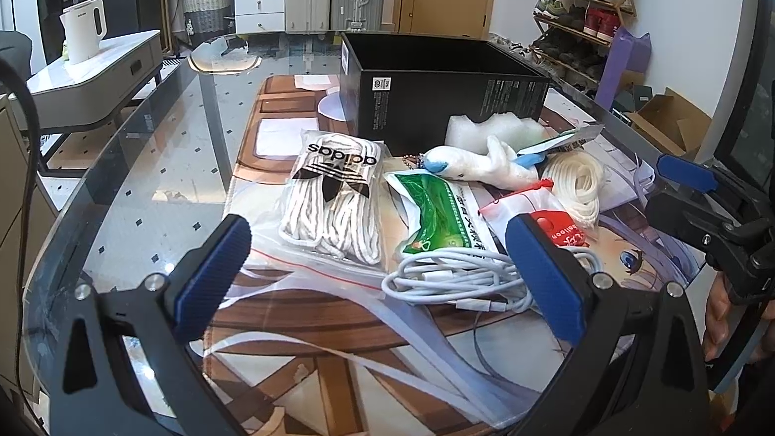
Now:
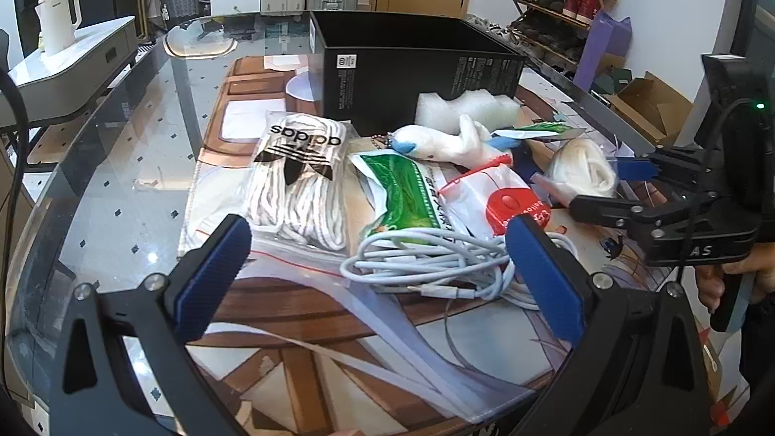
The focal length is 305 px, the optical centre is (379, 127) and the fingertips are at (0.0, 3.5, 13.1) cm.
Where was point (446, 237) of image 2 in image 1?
[478, 255]
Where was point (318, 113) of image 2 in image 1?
[352, 133]
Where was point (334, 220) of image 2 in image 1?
[371, 236]
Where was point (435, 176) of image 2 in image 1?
[465, 195]
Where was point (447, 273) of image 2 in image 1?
[484, 291]
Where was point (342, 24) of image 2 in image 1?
[375, 47]
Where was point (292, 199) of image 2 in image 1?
[330, 215]
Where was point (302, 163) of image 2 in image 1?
[340, 180]
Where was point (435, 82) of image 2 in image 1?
[465, 105]
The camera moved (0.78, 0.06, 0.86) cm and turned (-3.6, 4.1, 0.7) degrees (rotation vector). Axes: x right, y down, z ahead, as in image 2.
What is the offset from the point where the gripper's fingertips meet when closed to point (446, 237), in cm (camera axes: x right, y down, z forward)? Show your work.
In image 1: (478, 255)
Lens distortion: too large to triangulate
Estimated depth ≈ 13.5 cm
Right of the camera ≈ 3.2 cm
Down from the camera ≈ 5.2 cm
From the fingertips = (right, down, depth) − fingertips = (3.2, 5.2, 13.5) − (0.0, 3.5, 13.1) = (3.2, 1.7, 0.4) cm
Between the fingers? maybe
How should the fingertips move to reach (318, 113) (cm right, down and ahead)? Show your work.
In image 1: (352, 133)
Lens distortion: small
With the camera's turn undone = (352, 133) rotated by (3.6, -4.1, -0.7) degrees = (330, 114)
Parallax in x = 330 − 318 = 12 px
Pixels from centre = 330 − 379 = -49 px
Depth = (focal length × move right − pixels from centre × move ahead) / parallax = (305 × 0.78 − (-49) × 0.86) / 12 = (237.9 − (-42.14)) / 12 = 280.04 / 12 = 23.3 cm
Right of the camera = (x − centre x) × depth / focal length = (318 − 379) × 23.3 / 305 = -4.7 cm
Down from the camera = (y − centre y) × depth / focal length = (113 − 127) × 23.3 / 305 = -1.1 cm
From the fingertips = (right, down, depth) − fingertips = (-4.7, -1.1, 23.3) − (0.0, 3.5, 13.1) = (-4.7, -4.6, 10.2) cm
Between the fingers? no
